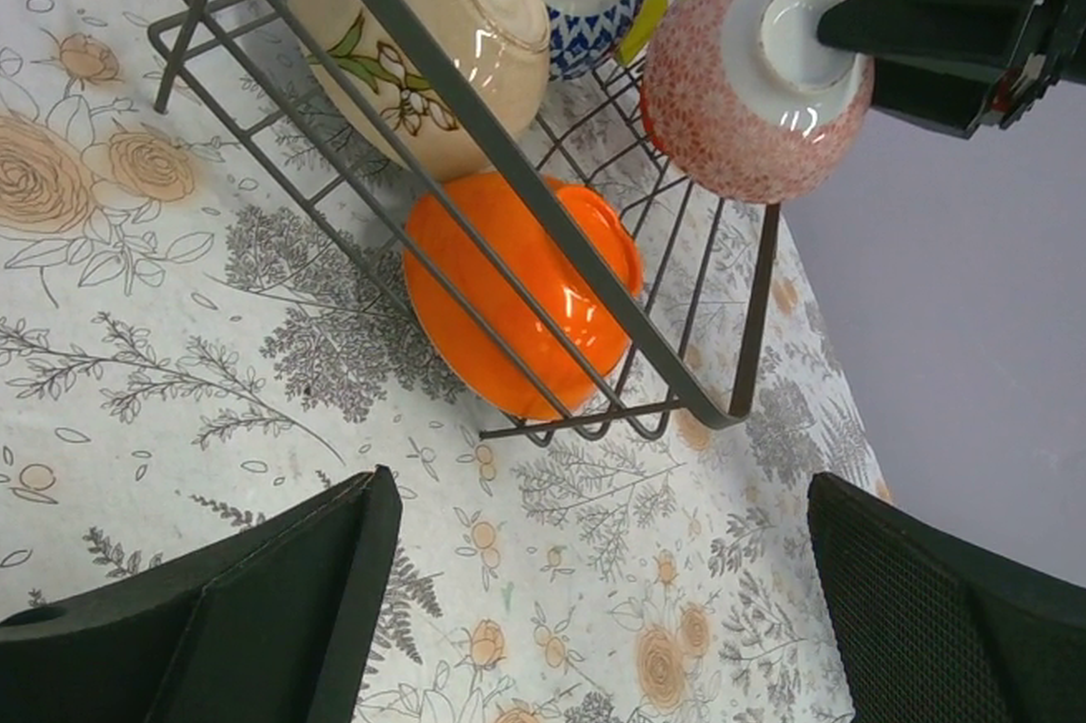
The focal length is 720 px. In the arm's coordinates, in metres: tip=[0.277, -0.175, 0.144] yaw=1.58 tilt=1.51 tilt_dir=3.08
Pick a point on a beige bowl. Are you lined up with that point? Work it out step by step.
Beige bowl: pixel (488, 19)
Going straight down, the gripper lands at: (270, 608)
Offset right in the image ≈ -0.018 m, after correcting for the viewing angle (in raw pixels, the point is right of the landing spot)
Offset up in the image ≈ 0.212 m
Image right, in the arm's axes = (cos(yaw), sin(yaw)) = (cos(1.58), sin(1.58)) = (-0.009, 1.000)
Image up, in the arm's axes = (-sin(yaw), cos(yaw)) = (-1.000, -0.009)
Move = offset right * image right + offset up * image up = -0.018 * (-0.009, 1.000) + 0.212 * (-1.000, -0.009) = (-0.212, -0.020) m
Goal = tip + move = (0.277, -0.175) + (-0.212, -0.020) = (0.065, -0.195) m
Length of the move = sqrt((-0.212)^2 + (-0.020)^2) = 0.213 m
Lined up (within 0.02 m)? 0.213 >= 0.02, so no
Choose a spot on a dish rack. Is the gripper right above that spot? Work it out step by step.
Dish rack: pixel (654, 350)
Going straight down, the gripper lands at: (270, 608)
Offset right in the image ≈ 0.052 m
Offset up in the image ≈ 0.076 m
Image right, in the arm's axes = (cos(yaw), sin(yaw)) = (cos(1.58), sin(1.58)) = (-0.009, 1.000)
Image up, in the arm's axes = (-sin(yaw), cos(yaw)) = (-1.000, -0.009)
Move = offset right * image right + offset up * image up = 0.052 * (-0.009, 1.000) + 0.076 * (-1.000, -0.009) = (-0.076, 0.051) m
Goal = tip + move = (0.277, -0.175) + (-0.076, 0.051) = (0.201, -0.124) m
Length of the move = sqrt((-0.076)^2 + 0.051^2) = 0.092 m
Lined up (within 0.02 m)? 0.092 >= 0.02, so no
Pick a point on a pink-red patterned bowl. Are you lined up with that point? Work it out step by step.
Pink-red patterned bowl: pixel (756, 97)
Going straight down, the gripper lands at: (270, 608)
Offset right in the image ≈ 0.084 m
Offset up in the image ≈ 0.216 m
Image right, in the arm's axes = (cos(yaw), sin(yaw)) = (cos(1.58), sin(1.58)) = (-0.009, 1.000)
Image up, in the arm's axes = (-sin(yaw), cos(yaw)) = (-1.000, -0.009)
Move = offset right * image right + offset up * image up = 0.084 * (-0.009, 1.000) + 0.216 * (-1.000, -0.009) = (-0.217, 0.082) m
Goal = tip + move = (0.277, -0.175) + (-0.217, 0.082) = (0.060, -0.093) m
Length of the move = sqrt((-0.217)^2 + 0.082^2) = 0.232 m
Lined up (within 0.02 m)? 0.232 >= 0.02, so no
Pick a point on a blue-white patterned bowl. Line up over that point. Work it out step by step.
Blue-white patterned bowl: pixel (586, 42)
Going straight down, the gripper lands at: (270, 608)
Offset right in the image ≈ 0.050 m
Offset up in the image ≈ 0.299 m
Image right, in the arm's axes = (cos(yaw), sin(yaw)) = (cos(1.58), sin(1.58)) = (-0.009, 1.000)
Image up, in the arm's axes = (-sin(yaw), cos(yaw)) = (-1.000, -0.009)
Move = offset right * image right + offset up * image up = 0.050 * (-0.009, 1.000) + 0.299 * (-1.000, -0.009) = (-0.299, 0.047) m
Goal = tip + move = (0.277, -0.175) + (-0.299, 0.047) = (-0.022, -0.128) m
Length of the move = sqrt((-0.299)^2 + 0.047^2) = 0.303 m
Already lined up (within 0.02 m)? 0.303 >= 0.02, so no
